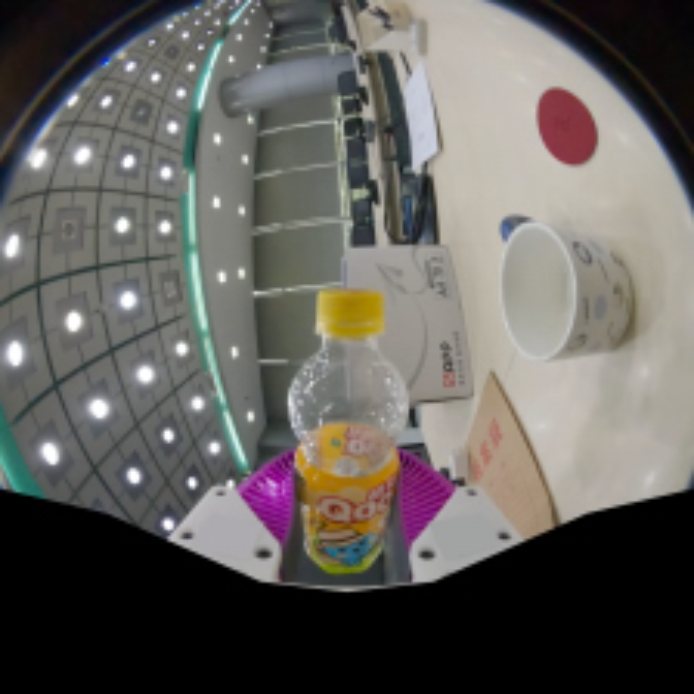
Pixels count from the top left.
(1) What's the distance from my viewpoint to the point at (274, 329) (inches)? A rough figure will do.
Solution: 210 inches
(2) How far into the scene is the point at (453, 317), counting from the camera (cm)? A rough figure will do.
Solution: 48 centimetres
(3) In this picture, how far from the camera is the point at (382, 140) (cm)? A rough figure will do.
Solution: 142 centimetres
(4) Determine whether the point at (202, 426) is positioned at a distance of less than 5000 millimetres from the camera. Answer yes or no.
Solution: yes
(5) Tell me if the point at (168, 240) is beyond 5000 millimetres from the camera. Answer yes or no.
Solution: no
